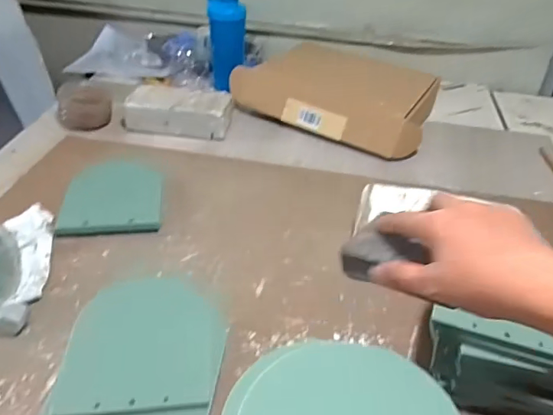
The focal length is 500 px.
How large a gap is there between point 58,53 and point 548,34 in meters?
1.366

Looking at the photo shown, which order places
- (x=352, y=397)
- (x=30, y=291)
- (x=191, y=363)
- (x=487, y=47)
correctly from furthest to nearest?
(x=487, y=47) > (x=30, y=291) > (x=191, y=363) > (x=352, y=397)

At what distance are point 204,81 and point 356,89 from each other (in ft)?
1.379

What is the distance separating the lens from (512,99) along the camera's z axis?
1354mm

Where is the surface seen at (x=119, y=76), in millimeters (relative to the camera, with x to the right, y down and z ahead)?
(-411, -345, 1337)

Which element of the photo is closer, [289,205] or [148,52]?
[289,205]

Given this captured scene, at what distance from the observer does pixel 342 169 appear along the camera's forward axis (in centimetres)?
96.8

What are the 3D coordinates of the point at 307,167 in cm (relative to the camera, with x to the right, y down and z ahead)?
(6.1, -8.0, 98.3)

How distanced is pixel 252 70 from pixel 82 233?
54.9cm

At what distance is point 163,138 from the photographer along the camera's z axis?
105.7cm

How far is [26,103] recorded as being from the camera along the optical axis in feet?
5.051

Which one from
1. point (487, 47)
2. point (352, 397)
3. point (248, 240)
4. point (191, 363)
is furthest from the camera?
point (487, 47)

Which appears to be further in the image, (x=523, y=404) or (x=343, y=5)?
(x=343, y=5)

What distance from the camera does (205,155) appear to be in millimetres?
1022

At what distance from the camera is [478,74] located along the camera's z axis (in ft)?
4.468

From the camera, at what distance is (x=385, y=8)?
1315 millimetres

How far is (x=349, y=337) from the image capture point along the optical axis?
2.140 feet

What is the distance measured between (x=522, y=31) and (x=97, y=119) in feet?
3.584

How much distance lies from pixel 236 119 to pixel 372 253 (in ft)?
2.520

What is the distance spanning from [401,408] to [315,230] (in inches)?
19.61

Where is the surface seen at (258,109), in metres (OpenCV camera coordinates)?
(-0.040, -0.219, 1.118)

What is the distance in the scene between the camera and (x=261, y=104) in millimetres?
1113

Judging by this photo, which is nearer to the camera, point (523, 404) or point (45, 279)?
point (523, 404)
